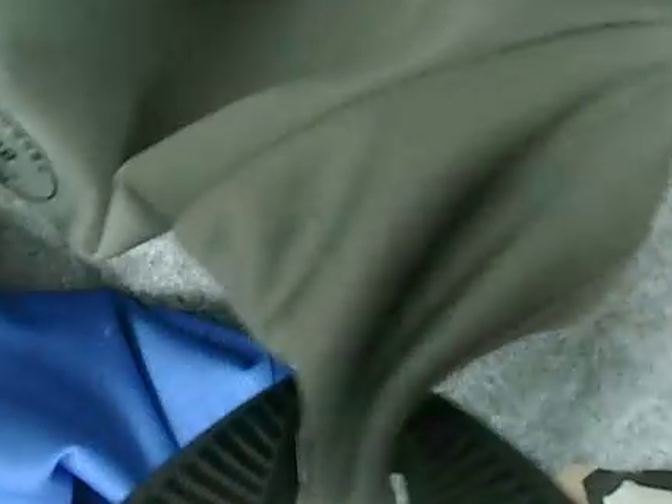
Q: how far the spot at (530, 376) from the spot at (359, 403)
(a) 135 millimeters
(b) 88 millimeters
A: (b)
Q: Which is closer: the spot at (122, 250), the spot at (317, 501)?
(a) the spot at (122, 250)
(b) the spot at (317, 501)
A: (b)
Q: Can you see whether the spot at (546, 449) or the spot at (359, 403) is farther from the camera?
(a) the spot at (359, 403)
(b) the spot at (546, 449)
A: (b)
Q: The spot at (573, 425) or the spot at (90, 5), farther from camera?
(a) the spot at (90, 5)
(b) the spot at (573, 425)
A: (b)
Q: Let me know the depth of the spot at (530, 376).
(a) 199 millimeters
(b) 387 millimeters
A: (a)
Q: Judging from the image, how far is the spot at (573, 425) from the spot at (122, 250)?
(a) 69 millimeters
(b) 523 millimeters
(c) 266 millimeters
(d) 135 millimeters
A: (d)
Q: What is the true 3D distance from the spot at (546, 449) to the spot at (317, 501)?
(a) 46 millimeters
(b) 105 millimeters
(c) 69 millimeters
(d) 158 millimeters
A: (b)
